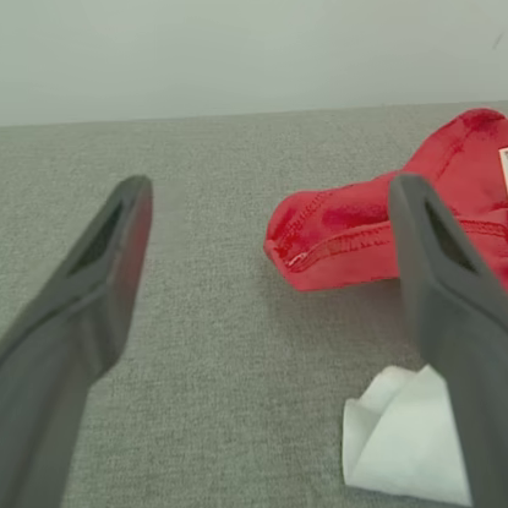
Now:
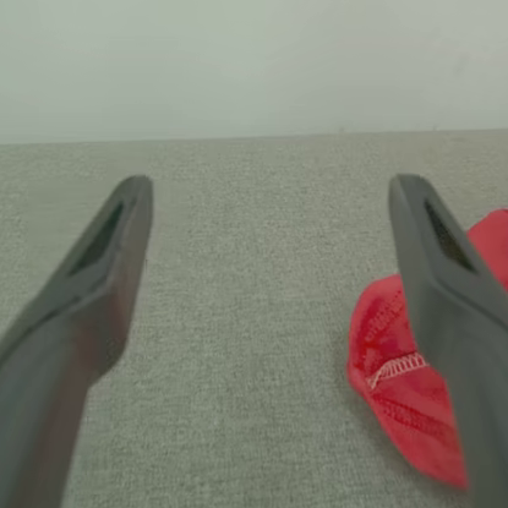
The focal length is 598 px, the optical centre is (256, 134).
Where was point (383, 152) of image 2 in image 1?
[426, 121]
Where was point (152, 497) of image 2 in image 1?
[235, 414]
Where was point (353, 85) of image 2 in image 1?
[392, 61]
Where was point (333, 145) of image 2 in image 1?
[377, 116]
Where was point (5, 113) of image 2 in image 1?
[62, 96]
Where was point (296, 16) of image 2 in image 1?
out of view
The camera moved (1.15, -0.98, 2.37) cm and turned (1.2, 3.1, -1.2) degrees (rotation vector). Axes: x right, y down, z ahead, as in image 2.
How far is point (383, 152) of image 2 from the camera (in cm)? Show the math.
In image 1: (426, 121)
Lens distortion: small
Corrected for the turn = (426, 121) rotated by (-1.2, -3.1, 1.2) degrees = (392, 137)
Parallax in y = 137 - 152 = -15 px
Pixels from centre = 137 - 134 = 3 px
Depth = (focal length × move down - pixels from centre × move ahead) / parallax = (598 × (-0.98) - 3 × 2.37) / (-15) = (-586.04 - 7.11) / (-15) = -593.15 / (-15) = 39.5 cm
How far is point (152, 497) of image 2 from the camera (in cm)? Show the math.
In image 1: (235, 414)
Lens distortion: small
Corrected for the turn = (235, 414) rotated by (-1.2, -3.1, 1.2) degrees = (196, 430)
Parallax in y = 430 - 497 = -67 px
Pixels from centre = 430 - 134 = 296 px
Depth = (focal length × move down - pixels from centre × move ahead) / parallax = (598 × (-0.98) - 296 × 2.37) / (-67) = (-586.04 - 701.52) / (-67) = -1287.56 / (-67) = 19.2 cm
